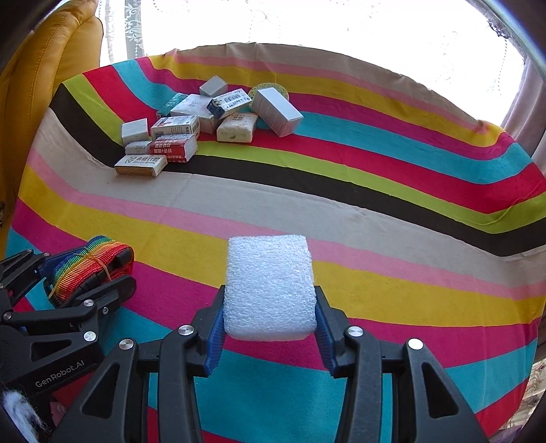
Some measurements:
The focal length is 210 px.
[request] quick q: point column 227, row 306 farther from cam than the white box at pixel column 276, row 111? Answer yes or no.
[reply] no
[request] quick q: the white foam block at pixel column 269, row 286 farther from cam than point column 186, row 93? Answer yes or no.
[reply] no
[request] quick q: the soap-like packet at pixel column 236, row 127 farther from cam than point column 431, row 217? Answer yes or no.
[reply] yes
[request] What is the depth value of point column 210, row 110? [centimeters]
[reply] 27.3 centimeters or so.
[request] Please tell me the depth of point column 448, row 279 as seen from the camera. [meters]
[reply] Roughly 0.163 meters from the viewpoint.
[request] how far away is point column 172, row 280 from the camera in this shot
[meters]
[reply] About 0.150 meters.
